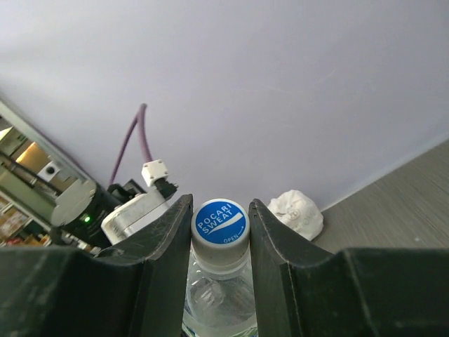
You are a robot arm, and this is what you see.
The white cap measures 26mm across.
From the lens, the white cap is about 132mm away.
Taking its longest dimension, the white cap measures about 37mm.
